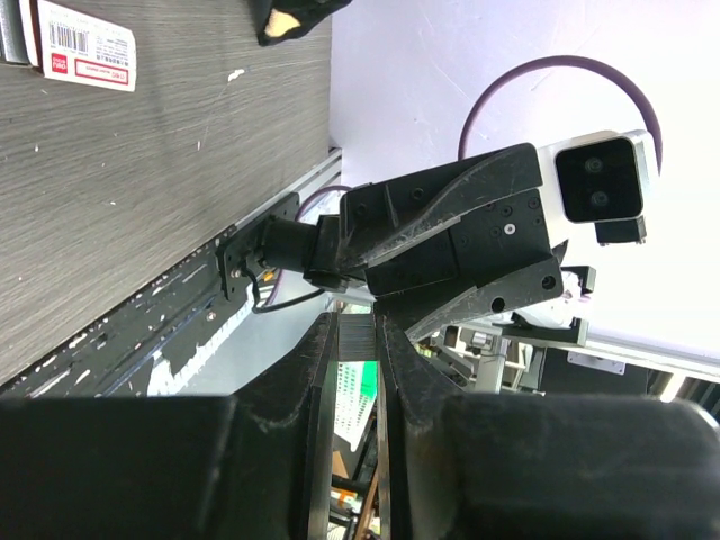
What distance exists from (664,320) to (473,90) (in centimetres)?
55.1

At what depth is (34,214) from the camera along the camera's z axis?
0.864ft

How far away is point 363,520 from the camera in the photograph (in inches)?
114.78

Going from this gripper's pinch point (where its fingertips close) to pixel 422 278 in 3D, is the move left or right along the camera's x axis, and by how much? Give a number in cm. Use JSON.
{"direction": "right", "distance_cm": 3.6}

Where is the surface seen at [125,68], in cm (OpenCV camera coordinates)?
(-15.8, -13.7, 29.3)

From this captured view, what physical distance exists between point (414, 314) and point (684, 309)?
0.813 metres

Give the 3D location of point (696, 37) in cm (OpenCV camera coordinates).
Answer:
(44.6, -31.0, 57.9)

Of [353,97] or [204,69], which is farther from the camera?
[353,97]

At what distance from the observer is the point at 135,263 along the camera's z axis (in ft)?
1.161

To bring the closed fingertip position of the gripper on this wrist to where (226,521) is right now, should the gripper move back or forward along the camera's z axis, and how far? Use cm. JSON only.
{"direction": "back", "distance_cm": 11.4}

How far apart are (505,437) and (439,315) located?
16.9 cm

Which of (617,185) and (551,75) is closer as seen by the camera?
(617,185)

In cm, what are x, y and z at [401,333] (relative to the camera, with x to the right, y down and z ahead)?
(1.1, 1.7, 12.1)

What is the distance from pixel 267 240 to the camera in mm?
537

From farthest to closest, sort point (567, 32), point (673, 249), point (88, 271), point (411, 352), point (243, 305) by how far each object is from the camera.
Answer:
point (673, 249), point (567, 32), point (243, 305), point (88, 271), point (411, 352)

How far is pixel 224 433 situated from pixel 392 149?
78.1cm

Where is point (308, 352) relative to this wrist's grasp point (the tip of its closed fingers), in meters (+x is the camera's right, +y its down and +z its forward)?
(-0.010, 0.002, -0.045)

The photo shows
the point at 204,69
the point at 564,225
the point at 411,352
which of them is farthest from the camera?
the point at 204,69

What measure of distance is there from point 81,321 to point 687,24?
2.529 ft

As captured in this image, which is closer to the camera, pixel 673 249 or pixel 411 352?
pixel 411 352

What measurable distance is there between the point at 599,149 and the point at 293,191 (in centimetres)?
46.8

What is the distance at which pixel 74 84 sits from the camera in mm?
272

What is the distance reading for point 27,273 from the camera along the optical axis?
10.47 inches

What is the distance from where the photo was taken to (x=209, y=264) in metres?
0.461

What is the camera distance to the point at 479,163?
0.210 m

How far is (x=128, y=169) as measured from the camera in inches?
12.93

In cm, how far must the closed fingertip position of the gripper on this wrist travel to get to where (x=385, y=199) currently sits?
9.5
